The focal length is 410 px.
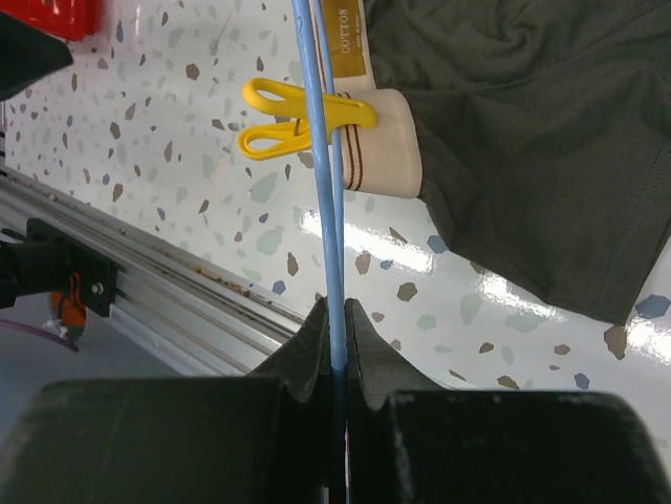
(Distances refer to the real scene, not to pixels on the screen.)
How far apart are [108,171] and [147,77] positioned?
0.122m

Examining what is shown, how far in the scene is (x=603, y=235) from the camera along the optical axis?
224 millimetres

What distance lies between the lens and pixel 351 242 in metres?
0.310

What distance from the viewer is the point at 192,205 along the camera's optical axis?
0.398 m

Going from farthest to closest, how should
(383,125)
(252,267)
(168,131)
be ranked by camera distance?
1. (168,131)
2. (252,267)
3. (383,125)

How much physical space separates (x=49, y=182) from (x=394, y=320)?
506mm

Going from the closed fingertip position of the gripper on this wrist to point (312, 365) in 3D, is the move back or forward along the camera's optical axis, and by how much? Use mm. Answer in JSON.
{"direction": "back", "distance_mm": 62}

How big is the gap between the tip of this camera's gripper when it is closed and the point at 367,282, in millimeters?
159

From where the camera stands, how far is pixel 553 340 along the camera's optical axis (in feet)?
0.808

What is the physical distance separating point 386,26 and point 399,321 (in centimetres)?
20.2

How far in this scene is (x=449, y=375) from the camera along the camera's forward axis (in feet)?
0.928

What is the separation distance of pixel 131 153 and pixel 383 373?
17.58 inches

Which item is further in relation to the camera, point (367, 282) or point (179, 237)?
point (179, 237)

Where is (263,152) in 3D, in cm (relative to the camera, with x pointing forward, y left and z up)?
(16.4, 3.2, 4.2)

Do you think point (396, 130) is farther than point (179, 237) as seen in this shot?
No

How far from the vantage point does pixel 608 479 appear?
2.9cm

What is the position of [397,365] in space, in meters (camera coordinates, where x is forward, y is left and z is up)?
(0.089, -0.012, -0.023)

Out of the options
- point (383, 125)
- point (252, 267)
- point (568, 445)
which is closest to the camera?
point (568, 445)

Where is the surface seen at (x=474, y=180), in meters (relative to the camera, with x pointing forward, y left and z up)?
(0.255, -0.081, 0.048)

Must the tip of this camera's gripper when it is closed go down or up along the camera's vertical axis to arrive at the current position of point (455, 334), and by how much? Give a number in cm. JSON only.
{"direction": "down", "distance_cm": 3.3}

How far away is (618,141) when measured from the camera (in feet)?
0.700

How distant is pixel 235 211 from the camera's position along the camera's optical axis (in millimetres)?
369

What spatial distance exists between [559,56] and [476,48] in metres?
0.045

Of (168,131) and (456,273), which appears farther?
(168,131)

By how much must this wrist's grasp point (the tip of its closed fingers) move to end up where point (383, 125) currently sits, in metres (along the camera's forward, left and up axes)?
(0.027, -0.018, 0.075)

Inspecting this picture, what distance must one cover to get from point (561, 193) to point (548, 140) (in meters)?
0.031

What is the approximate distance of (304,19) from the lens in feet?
0.278
